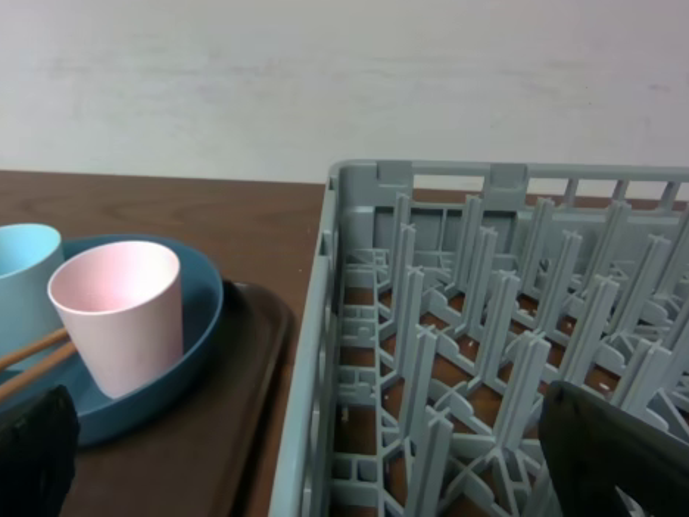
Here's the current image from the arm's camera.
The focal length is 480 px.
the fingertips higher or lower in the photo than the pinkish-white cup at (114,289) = lower
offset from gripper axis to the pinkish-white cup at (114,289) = 123 millimetres left, 84 millimetres down
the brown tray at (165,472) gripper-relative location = 75 millimetres left, 155 millimetres down, 120 millimetres forward
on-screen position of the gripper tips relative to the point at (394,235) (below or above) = below
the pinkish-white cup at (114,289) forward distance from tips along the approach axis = 204 millimetres
